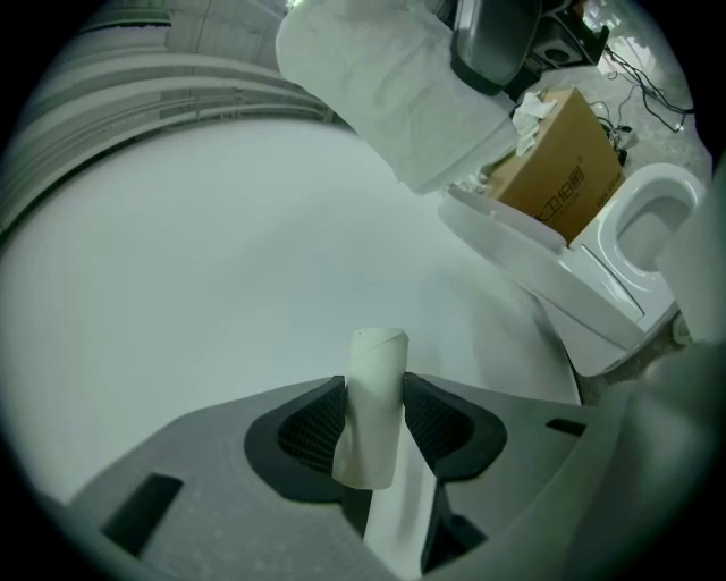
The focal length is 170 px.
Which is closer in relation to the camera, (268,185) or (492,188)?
(268,185)

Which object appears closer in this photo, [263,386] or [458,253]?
[263,386]

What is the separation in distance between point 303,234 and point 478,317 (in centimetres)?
42.7

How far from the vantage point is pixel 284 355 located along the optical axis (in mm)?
181

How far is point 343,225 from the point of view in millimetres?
382

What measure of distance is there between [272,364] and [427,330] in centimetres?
24.0

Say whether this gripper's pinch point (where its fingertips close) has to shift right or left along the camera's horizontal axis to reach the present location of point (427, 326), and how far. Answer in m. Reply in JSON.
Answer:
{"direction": "right", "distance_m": 0.097}

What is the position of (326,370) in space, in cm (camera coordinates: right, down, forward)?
(-5.0, 9.6, 19.1)

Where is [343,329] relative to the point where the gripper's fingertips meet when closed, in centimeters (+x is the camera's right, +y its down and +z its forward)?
(-4.2, 0.1, 12.2)

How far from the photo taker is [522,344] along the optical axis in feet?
1.222

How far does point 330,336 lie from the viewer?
21.9cm

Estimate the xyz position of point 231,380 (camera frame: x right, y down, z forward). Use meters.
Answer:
(-0.144, 0.096, 0.141)

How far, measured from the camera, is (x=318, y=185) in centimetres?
47.0

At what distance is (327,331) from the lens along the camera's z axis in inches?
8.71

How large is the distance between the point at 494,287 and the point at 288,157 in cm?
91.0

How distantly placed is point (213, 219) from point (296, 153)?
0.587m

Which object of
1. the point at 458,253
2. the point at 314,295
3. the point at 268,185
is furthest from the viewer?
the point at 458,253

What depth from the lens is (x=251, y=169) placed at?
1.348 feet

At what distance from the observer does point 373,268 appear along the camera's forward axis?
332 millimetres

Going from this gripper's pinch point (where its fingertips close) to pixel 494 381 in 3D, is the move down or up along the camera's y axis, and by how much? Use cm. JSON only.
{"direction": "down", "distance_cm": 12.5}

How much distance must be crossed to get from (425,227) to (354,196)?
25.3 centimetres

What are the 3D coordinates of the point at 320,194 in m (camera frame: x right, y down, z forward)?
(-0.134, -0.273, 0.439)

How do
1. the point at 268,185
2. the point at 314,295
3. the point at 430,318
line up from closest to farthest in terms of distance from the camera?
the point at 314,295, the point at 430,318, the point at 268,185

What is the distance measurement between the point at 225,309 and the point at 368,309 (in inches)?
7.98

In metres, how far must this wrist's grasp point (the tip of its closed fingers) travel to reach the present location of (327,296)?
0.166

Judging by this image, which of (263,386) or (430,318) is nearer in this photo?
(263,386)

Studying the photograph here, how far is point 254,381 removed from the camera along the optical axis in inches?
5.93
